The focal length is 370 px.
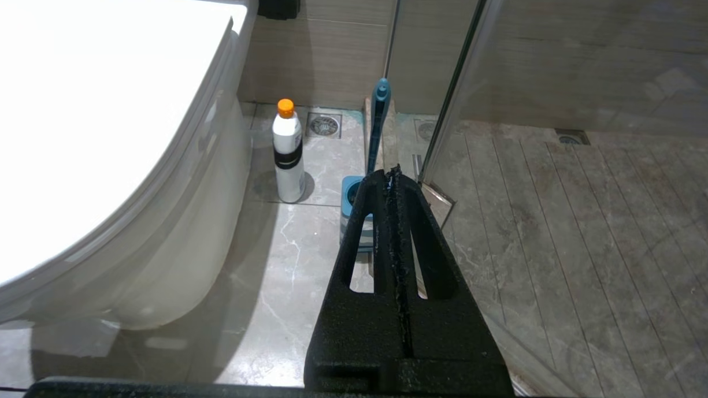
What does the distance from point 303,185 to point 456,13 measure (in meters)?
0.496

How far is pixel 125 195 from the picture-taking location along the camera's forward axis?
35.9 cm

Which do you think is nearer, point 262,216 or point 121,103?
point 121,103

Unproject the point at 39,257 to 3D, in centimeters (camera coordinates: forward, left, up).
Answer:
(32.1, 27.8, -5.2)

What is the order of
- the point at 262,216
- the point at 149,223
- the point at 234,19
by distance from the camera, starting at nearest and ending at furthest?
the point at 149,223 < the point at 234,19 < the point at 262,216

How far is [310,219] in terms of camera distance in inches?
32.67

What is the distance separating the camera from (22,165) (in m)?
0.391

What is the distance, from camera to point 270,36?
2.873 ft

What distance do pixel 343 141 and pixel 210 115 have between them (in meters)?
0.501

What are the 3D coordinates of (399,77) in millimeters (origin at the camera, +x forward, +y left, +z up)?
(913, -110, 298)

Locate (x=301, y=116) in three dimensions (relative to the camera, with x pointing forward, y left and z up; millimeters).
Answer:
(1005, 141, 222)

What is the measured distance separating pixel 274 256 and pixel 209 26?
44.1cm

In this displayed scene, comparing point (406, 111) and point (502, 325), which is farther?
point (406, 111)

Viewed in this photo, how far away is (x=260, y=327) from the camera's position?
688 millimetres

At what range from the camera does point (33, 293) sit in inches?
12.98

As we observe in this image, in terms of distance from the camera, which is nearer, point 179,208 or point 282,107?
point 179,208

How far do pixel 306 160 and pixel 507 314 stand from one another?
1.840ft

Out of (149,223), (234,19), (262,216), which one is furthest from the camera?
(262,216)

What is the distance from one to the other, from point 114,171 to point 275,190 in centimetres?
50.0

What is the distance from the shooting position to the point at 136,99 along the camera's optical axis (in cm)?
45.5

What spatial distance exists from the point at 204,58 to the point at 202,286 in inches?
16.68

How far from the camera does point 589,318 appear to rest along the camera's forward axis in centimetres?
69.9

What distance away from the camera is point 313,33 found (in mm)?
865
